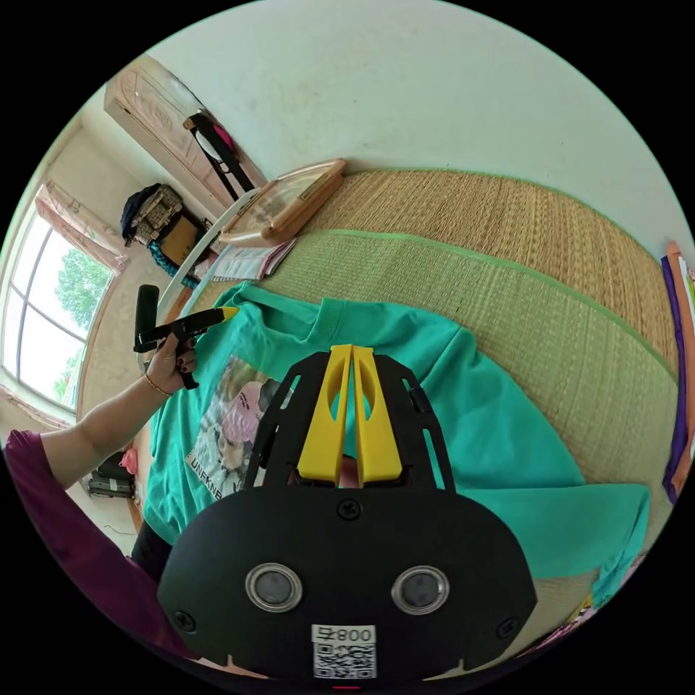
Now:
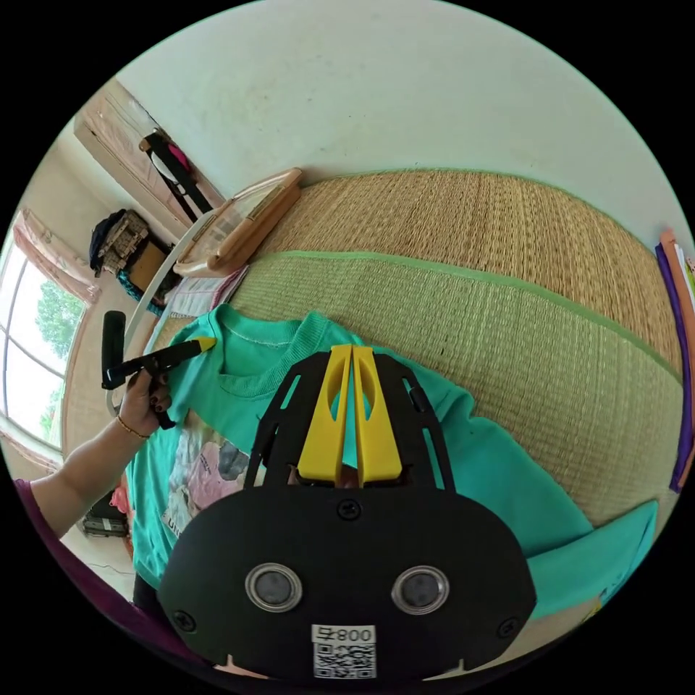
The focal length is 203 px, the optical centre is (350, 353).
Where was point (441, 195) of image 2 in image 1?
[466, 195]
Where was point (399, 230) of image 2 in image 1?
[430, 219]
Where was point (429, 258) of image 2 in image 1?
[452, 242]
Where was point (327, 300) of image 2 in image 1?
[369, 268]
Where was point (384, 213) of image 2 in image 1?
[418, 205]
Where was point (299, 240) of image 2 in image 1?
[344, 221]
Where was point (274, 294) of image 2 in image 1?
[322, 262]
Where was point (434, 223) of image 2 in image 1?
[458, 216]
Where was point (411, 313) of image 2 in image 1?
[435, 281]
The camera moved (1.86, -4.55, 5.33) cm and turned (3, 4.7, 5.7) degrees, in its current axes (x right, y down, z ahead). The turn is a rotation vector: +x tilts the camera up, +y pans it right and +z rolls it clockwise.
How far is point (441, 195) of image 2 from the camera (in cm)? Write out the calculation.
Same point in image 1: (466, 195)
Lens distortion: too large to triangulate
Depth ≈ 21.8 cm
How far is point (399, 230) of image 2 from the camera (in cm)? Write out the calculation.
Same point in image 1: (430, 219)
Lens distortion: too large to triangulate
Depth ≈ 21.8 cm
